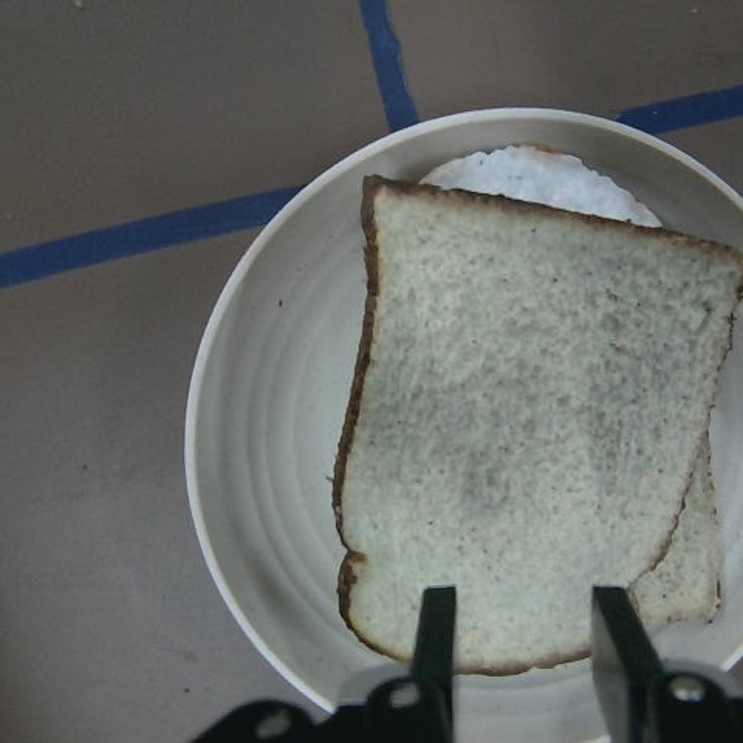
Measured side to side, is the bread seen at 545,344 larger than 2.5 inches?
yes

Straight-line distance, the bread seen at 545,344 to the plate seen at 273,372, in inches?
3.3

